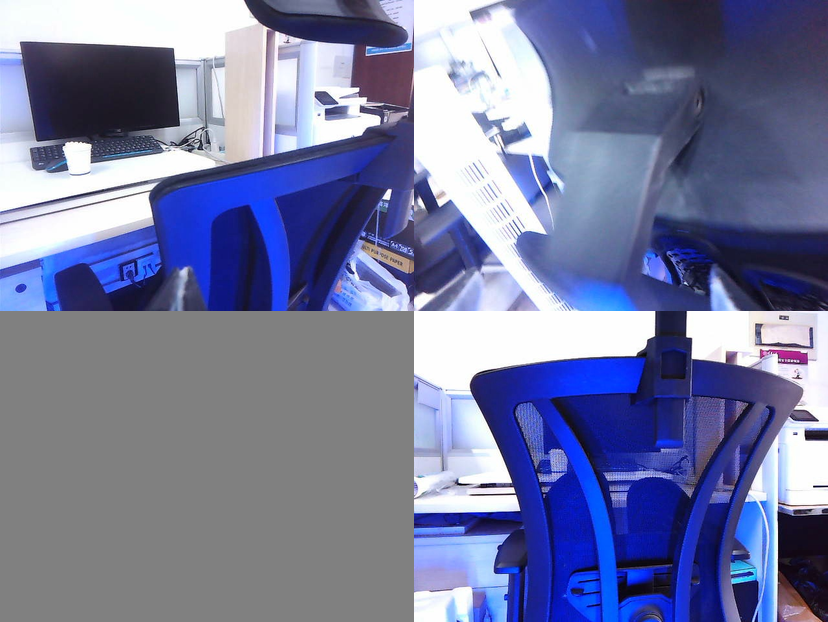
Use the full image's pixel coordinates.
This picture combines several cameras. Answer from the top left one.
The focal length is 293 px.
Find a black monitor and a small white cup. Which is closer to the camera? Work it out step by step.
Black monitor: pixel (97, 88), depth ≈ 115.0 cm
Small white cup: pixel (78, 158), depth ≈ 87.6 cm
Compare the depths: 87.6 < 115.0
Closer: small white cup
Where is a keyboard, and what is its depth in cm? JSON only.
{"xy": [97, 150], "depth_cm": 111.7}
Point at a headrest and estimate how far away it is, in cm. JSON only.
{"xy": [330, 19], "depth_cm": 29.3}
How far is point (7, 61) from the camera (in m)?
1.078
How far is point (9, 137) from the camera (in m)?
1.120
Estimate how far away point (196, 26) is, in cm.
150.5
